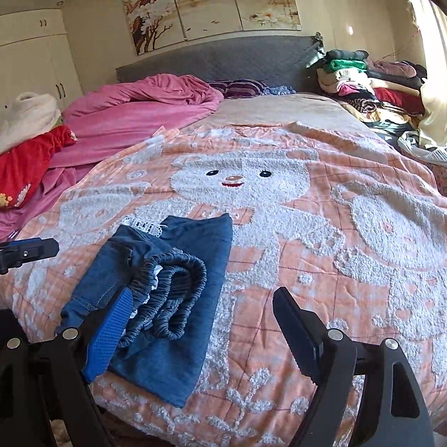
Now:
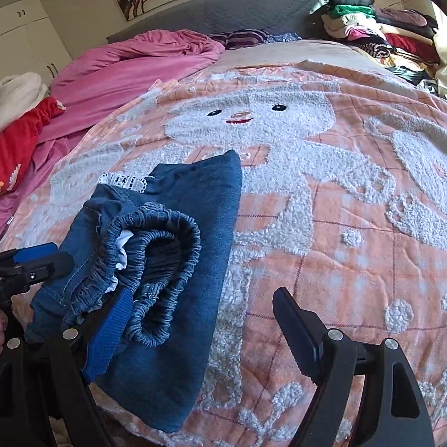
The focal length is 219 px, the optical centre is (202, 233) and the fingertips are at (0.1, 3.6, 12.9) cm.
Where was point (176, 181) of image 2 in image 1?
[185, 232]
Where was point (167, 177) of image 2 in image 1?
[178, 228]
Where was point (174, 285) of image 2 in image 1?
[189, 301]
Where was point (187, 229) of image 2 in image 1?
[198, 267]
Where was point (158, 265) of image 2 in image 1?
[174, 289]
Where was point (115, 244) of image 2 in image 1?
[153, 272]
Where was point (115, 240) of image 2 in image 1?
[153, 270]
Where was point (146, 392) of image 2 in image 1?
[162, 375]
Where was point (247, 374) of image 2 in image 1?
[232, 362]
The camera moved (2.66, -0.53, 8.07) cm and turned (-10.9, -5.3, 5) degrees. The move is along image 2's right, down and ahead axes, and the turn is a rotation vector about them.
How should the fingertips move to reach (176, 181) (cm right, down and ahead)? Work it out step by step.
Same point in image 1: (185, 232)
Lens distortion: small
Without the rotation = (185, 232) rotated by (10.9, 5.3, -5) degrees = (203, 191)
Shift in x = 203 − 176 = 27 px
Pixels from centre = 203 − 202 = 1 px
Depth = (focal length × move right − pixels from centre × move ahead) / shift = (219 × 2.66 − 1 × 8.07) / 27 = (582.54 − 8.07) / 27 = 574.47 / 27 = 21.3 cm
Right of the camera = (x − centre x) × depth / focal length = (176 − 202) × 21.3 / 219 = -2.5 cm
Down from the camera = (y − centre y) × depth / focal length = (181 − 233) × 21.3 / 219 = -5.1 cm
From the fingertips = (right, down, depth) − fingertips = (-2.5, -5.1, 21.3) − (0.1, 3.6, 12.9) = (-2.6, -8.7, 8.4) cm
Between the fingers? no
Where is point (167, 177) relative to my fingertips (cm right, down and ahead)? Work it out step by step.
Same point in image 1: (178, 228)
Lens distortion: small
Without the rotation = (178, 228) rotated by (10.9, 5.3, -5) degrees = (196, 187)
Shift in x = 196 − 167 = 29 px
Pixels from centre = 196 − 202 = -6 px
Depth = (focal length × move right − pixels from centre × move ahead) / shift = (219 × 2.66 − (-6) × 8.07) / 29 = (582.54 − (-48.42)) / 29 = 630.96 / 29 = 21.8 cm
Right of the camera ≈ -3.6 cm
Down from the camera ≈ -5.8 cm
From the fingertips = (right, down, depth) − fingertips = (-3.6, -5.8, 21.8) − (0.1, 3.6, 12.9) = (-3.7, -9.4, 8.9) cm
Between the fingers? no
